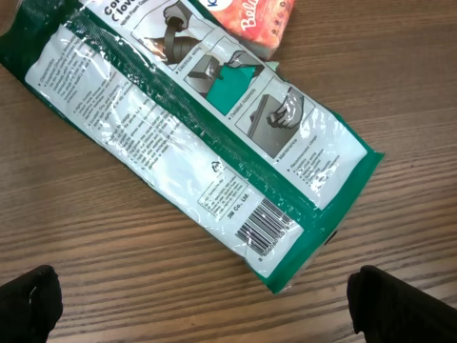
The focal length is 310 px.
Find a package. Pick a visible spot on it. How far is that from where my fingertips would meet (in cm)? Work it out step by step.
Where the fingertips would meet: at (206, 281), depth ≈ 9.5 cm
Package: at (256, 160), depth ≈ 22.5 cm
Forward = object depth - fingertip depth = 22.5 - 9.5 = 13.0 cm
Right of the fingertips ≈ 3.5 cm
Down from the fingertips ≈ -4.2 cm
Distance = √(forward² + right² + down²) = √(13.0² + 3.5² + (-4.2)²) = 14.1 cm
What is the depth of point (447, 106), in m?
0.298
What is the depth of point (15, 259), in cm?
23.7
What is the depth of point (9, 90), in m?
0.243
